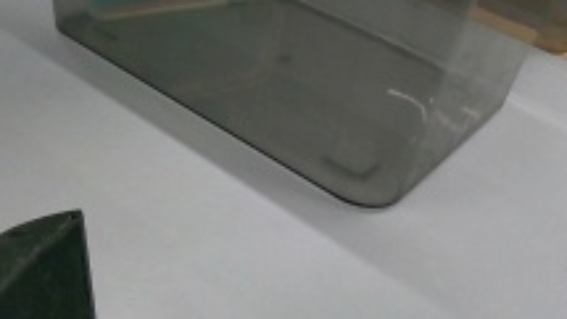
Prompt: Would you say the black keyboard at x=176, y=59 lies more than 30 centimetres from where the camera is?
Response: no black keyboard in this image

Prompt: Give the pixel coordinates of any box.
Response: x=375, y=80

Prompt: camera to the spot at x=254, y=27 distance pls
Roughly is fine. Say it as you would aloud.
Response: twenty-three centimetres

